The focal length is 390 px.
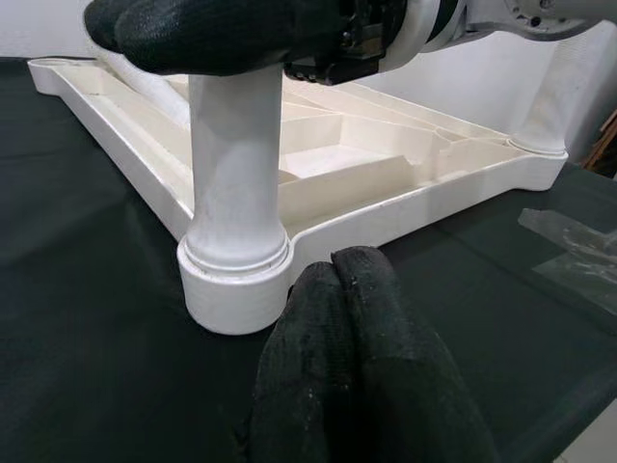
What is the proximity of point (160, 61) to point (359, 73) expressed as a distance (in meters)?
0.093

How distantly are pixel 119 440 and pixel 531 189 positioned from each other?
420 mm

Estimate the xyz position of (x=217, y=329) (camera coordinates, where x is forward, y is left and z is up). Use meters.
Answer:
(0.204, 0.050, -0.051)

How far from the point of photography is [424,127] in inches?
18.24

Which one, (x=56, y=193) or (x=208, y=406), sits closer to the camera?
(x=208, y=406)

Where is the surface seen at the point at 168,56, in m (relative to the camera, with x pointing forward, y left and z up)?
(0.095, 0.035, 0.043)

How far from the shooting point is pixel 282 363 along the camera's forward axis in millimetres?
63

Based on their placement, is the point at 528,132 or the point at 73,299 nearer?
the point at 73,299

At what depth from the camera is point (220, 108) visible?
0.155m

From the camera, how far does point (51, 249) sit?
25.1cm

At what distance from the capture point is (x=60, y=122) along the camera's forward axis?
435mm

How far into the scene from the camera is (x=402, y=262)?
0.279 metres

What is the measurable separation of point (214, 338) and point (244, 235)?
0.192ft

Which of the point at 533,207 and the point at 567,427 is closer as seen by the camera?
the point at 567,427

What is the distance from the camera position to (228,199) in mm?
180

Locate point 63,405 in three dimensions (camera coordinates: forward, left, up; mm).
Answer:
(167, 107, -74)

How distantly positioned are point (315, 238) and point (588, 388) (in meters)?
0.165

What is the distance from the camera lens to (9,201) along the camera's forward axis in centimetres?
29.4

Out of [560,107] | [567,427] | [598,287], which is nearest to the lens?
[567,427]

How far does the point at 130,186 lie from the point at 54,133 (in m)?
0.160

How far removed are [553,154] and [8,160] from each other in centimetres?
51.8

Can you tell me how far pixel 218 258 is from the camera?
19.2cm

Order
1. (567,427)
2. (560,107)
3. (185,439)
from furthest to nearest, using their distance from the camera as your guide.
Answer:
1. (560,107)
2. (567,427)
3. (185,439)
